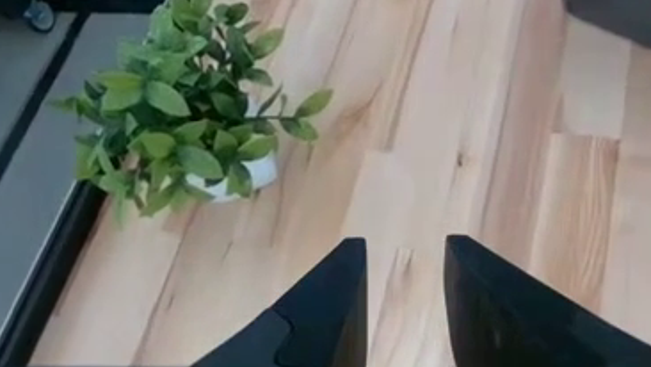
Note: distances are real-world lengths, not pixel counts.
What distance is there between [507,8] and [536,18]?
0.026 metres

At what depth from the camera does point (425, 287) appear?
0.377 meters

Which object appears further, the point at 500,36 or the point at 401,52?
the point at 401,52

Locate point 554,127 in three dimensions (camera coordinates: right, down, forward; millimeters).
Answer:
(159, -39, 391)

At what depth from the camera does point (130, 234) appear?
0.487m

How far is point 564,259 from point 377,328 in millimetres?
126

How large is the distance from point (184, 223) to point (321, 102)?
173 millimetres

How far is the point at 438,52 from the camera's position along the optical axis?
454mm

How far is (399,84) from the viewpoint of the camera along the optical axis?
454mm

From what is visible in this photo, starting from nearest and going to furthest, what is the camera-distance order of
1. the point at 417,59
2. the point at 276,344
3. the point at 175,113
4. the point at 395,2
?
the point at 276,344, the point at 175,113, the point at 417,59, the point at 395,2

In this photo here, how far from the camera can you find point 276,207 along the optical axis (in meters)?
0.446

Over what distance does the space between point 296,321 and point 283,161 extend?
393mm

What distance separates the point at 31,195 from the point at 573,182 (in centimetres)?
181.9

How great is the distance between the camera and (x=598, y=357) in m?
0.062

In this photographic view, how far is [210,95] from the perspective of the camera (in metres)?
0.378

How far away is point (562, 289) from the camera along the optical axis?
0.345 m

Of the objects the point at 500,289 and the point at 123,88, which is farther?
the point at 123,88

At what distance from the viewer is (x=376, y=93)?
0.459 metres

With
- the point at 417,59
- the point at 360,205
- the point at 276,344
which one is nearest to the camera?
the point at 276,344

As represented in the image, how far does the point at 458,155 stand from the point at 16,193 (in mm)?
1805

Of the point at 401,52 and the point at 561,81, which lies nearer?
the point at 561,81

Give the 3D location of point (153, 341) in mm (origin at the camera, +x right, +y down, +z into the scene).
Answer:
(-125, 115, 435)

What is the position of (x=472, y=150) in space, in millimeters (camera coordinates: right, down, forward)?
(105, -24, 406)
